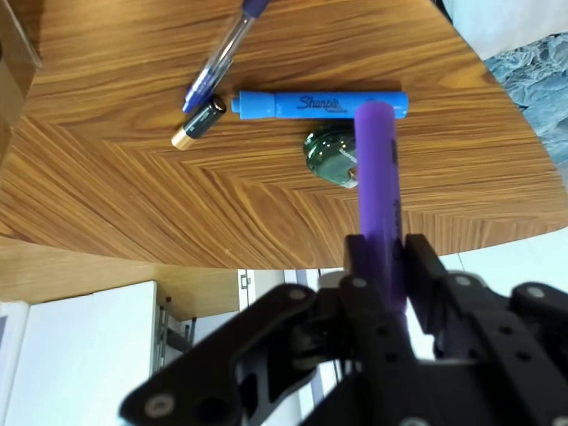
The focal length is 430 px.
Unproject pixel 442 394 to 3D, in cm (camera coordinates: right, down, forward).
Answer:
(3.1, 3.6, 8.4)

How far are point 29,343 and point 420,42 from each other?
10.871 ft

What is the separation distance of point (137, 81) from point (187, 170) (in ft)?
0.313

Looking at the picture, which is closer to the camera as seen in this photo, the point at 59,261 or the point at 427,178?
the point at 427,178

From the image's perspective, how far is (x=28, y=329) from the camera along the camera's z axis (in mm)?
2987

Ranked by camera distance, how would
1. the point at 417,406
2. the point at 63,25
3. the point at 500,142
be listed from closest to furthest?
the point at 417,406 < the point at 63,25 < the point at 500,142

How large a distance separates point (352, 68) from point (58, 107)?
0.661ft

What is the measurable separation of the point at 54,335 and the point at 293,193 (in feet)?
9.951

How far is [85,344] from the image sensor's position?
2820 millimetres

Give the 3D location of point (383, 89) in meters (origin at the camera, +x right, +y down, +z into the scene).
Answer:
(0.071, -0.089, 0.309)

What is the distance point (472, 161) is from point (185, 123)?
25.1cm

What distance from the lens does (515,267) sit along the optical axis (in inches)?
95.74

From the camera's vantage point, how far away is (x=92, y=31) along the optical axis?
0.258 metres

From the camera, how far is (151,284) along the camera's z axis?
296.2 centimetres

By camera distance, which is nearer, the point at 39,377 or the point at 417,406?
the point at 417,406

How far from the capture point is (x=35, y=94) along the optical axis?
0.294 meters

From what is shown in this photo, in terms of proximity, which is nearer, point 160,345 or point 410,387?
point 410,387

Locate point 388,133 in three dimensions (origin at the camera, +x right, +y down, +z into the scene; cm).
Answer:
(4.5, -3.4, 18.6)

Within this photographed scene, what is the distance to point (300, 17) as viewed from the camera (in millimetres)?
260

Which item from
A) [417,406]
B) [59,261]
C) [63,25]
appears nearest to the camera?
[417,406]

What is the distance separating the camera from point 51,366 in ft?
9.161

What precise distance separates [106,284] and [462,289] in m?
3.050

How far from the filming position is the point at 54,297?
116.83 inches
